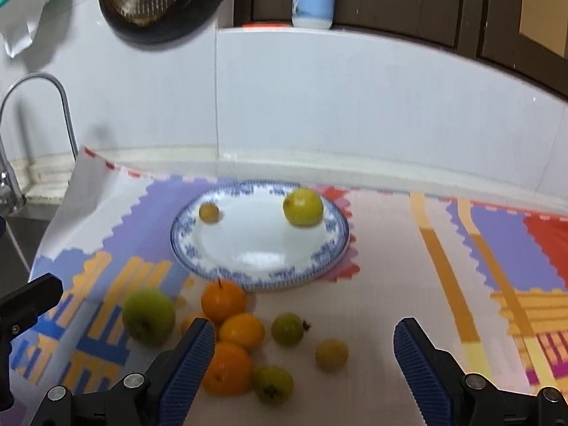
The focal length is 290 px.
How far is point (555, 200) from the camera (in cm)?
43.4
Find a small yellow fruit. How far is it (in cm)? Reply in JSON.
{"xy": [208, 213], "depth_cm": 35.9}
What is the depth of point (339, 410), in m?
0.195
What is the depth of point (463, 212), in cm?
43.5
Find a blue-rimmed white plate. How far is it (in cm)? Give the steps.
Location: (332, 251)
Edge pixels: (170, 235), (349, 235)
Apparent span = 349 - 170 = 179 px
Real span ≈ 21.4 cm
Distance = focal length * real span / apparent span = 290 * 21.4 / 179 = 34.7 cm
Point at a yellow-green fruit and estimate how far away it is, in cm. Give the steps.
Location: (302, 208)
Edge pixels: (282, 207), (324, 207)
Apparent span = 324 - 282 = 42 px
Real span ≈ 5.1 cm
Distance = focal length * real span / apparent span = 290 * 5.1 / 42 = 35.2 cm
